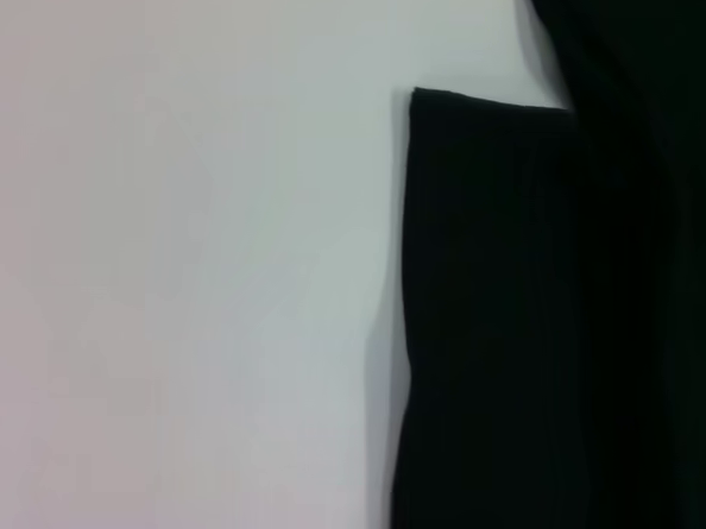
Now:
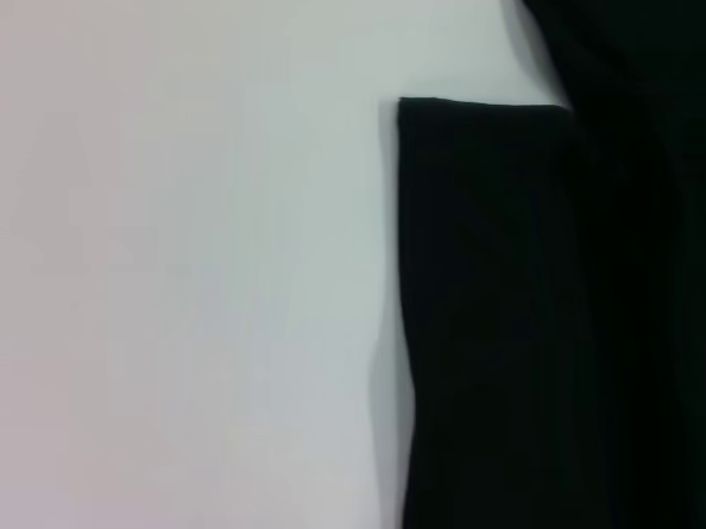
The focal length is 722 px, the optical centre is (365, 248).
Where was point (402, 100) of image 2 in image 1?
[416, 90]
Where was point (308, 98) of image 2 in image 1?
[324, 78]
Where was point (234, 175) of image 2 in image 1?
[248, 145]
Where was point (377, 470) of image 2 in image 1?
[368, 444]
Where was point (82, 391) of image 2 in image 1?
[83, 340]
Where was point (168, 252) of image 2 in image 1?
[177, 213]
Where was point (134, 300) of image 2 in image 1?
[142, 255]
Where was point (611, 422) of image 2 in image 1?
[595, 419]
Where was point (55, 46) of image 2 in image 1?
[80, 1]
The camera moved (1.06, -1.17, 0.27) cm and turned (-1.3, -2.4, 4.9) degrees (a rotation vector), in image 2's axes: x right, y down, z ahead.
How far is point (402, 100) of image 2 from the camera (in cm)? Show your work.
In image 1: (416, 90)
Lens distortion: small
With the camera's turn undone = (416, 90) rotated by (1.3, 2.4, -4.9) degrees = (432, 67)
Disparity in y = 67 - 100 = -33 px
Pixels from centre = 67 - 248 = -181 px
Depth = (focal length * move down - pixels from centre * move ahead) / disparity = (722 * (-1.17) - (-181) * 0.27) / (-33) = (-844.74 - (-48.87)) / (-33) = -795.87 / (-33) = 24.1 cm
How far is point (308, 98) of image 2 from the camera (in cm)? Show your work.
In image 1: (324, 78)
Lens distortion: small
With the camera's turn undone = (324, 78) rotated by (1.3, 2.4, -4.9) degrees = (339, 64)
Disparity in y = 64 - 98 = -34 px
Pixels from centre = 64 - 248 = -184 px
Depth = (focal length * move down - pixels from centre * move ahead) / disparity = (722 * (-1.17) - (-184) * 0.27) / (-34) = (-844.74 - (-49.68)) / (-34) = -795.06 / (-34) = 23.4 cm
